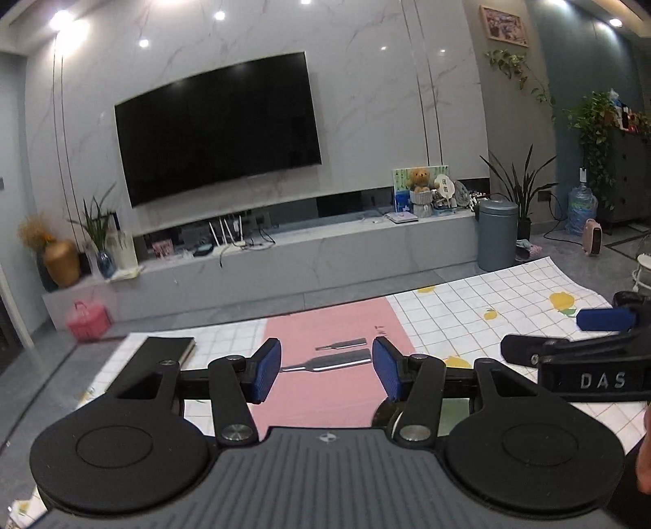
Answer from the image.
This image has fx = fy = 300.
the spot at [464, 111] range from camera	1.7m.
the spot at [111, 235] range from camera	1.7m.
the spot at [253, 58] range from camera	1.4m.
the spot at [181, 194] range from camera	1.7m.
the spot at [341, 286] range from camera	1.7m.
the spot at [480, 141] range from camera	1.7m.
